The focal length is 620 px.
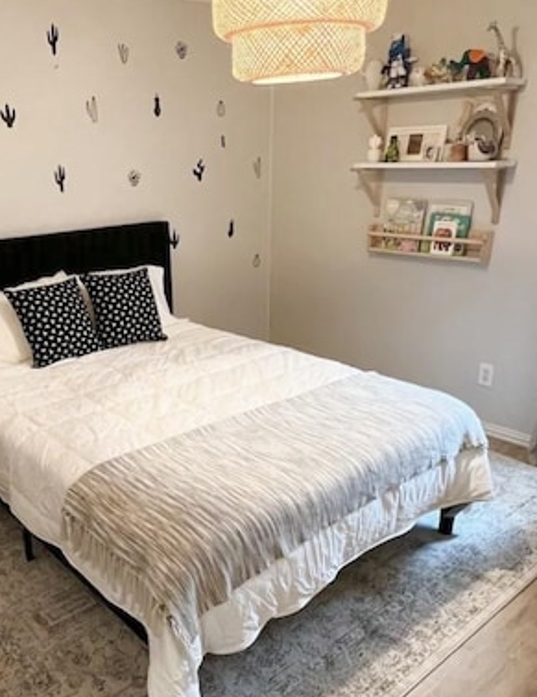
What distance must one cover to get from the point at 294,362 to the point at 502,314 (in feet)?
4.20

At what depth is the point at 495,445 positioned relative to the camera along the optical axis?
137 inches

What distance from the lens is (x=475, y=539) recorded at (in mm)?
2607

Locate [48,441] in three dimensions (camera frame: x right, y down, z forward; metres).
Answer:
(-0.76, 0.33, 1.99)

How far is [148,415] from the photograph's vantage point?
2.20 metres

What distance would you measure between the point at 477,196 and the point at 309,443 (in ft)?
6.50

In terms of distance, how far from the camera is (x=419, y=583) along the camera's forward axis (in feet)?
7.53

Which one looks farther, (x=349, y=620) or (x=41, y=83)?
(x=41, y=83)

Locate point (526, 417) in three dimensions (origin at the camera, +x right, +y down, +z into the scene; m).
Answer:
(1.29, 0.40, 3.45)

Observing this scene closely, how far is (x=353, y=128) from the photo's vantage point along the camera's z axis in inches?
151

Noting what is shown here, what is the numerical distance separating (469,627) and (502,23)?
2709mm

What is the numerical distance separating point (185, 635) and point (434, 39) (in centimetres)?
319

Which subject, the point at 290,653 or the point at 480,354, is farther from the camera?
the point at 480,354

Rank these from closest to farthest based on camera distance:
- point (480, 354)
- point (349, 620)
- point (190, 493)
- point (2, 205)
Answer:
1. point (190, 493)
2. point (349, 620)
3. point (2, 205)
4. point (480, 354)

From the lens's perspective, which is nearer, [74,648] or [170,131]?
[74,648]

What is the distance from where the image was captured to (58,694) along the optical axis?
65.0 inches

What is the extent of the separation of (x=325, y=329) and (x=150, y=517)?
2768 mm

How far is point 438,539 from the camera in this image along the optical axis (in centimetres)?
260

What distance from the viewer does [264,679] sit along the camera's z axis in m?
1.79

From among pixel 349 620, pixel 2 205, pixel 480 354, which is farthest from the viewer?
pixel 480 354

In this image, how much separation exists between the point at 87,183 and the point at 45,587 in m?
2.15

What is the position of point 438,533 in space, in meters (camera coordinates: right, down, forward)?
(0.67, 0.79, 2.63)

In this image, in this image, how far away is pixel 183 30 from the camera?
3638 mm
